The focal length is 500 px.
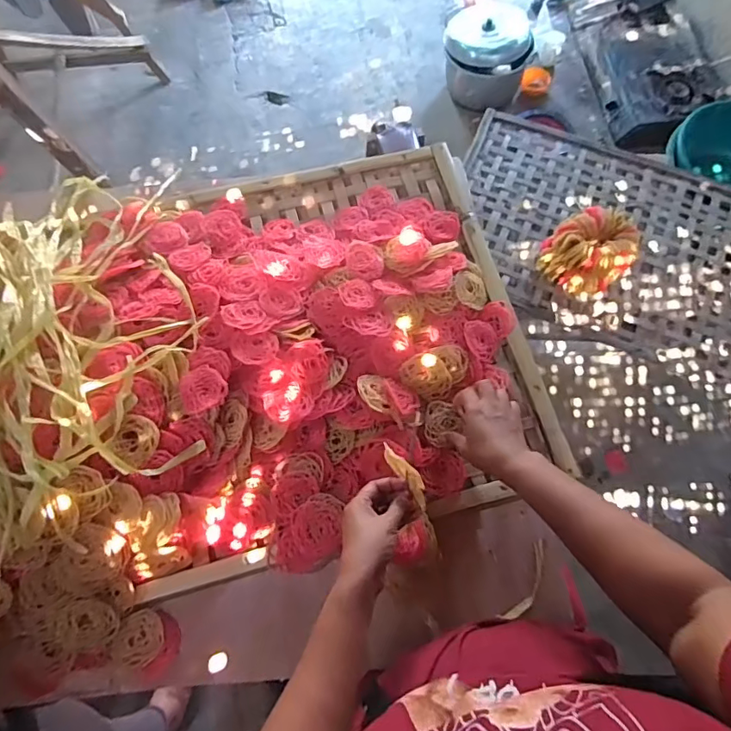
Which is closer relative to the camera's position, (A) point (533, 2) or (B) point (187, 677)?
(B) point (187, 677)

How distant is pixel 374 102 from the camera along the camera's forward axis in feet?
6.64

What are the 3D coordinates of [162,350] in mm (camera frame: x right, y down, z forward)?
(-263, -19, 646)

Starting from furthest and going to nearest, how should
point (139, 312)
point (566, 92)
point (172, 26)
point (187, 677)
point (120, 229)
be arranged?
point (172, 26), point (566, 92), point (120, 229), point (139, 312), point (187, 677)

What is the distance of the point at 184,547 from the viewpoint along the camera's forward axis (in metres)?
0.64

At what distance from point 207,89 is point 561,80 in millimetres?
1464

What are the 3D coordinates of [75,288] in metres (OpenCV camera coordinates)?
(-0.417, -0.112, 0.717)

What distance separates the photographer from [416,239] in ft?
2.56

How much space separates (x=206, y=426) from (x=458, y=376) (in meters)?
0.35

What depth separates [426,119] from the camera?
6.615 ft

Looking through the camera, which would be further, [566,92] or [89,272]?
[566,92]

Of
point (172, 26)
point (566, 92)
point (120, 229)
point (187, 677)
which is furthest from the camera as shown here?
point (172, 26)

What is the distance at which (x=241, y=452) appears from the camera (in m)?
0.66

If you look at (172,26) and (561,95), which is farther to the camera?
(172,26)

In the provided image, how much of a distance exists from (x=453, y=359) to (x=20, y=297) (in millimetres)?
600

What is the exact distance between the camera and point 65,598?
1.998ft

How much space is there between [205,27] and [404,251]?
7.141 feet

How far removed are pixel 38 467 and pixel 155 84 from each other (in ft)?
6.92

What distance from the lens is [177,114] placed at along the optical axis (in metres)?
2.02

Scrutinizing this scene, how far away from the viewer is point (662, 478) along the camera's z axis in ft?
4.66

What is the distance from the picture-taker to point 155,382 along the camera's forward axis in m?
0.65

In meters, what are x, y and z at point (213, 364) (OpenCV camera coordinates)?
(-0.203, -0.001, 0.666)

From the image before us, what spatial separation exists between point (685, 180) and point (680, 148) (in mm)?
289
